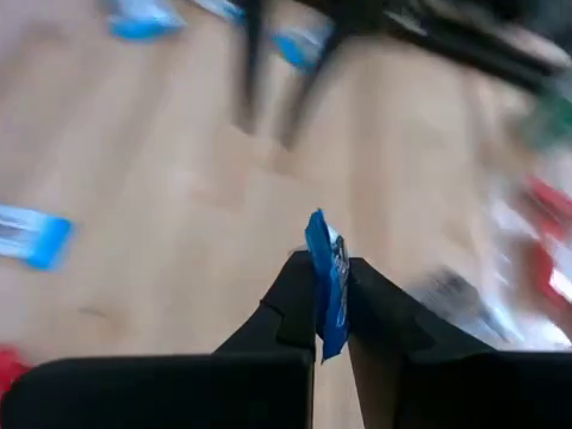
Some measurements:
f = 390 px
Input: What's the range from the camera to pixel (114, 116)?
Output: 31.0 centimetres
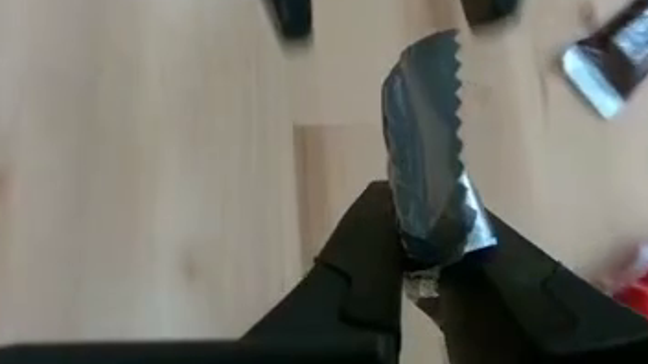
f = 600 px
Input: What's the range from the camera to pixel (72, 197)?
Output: 19.5 centimetres
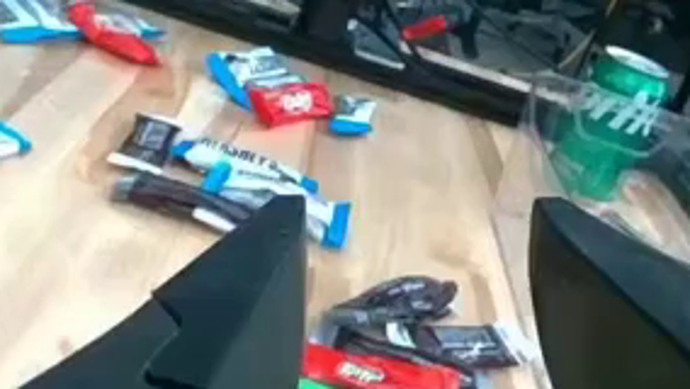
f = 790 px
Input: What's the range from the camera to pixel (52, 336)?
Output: 33.7 centimetres
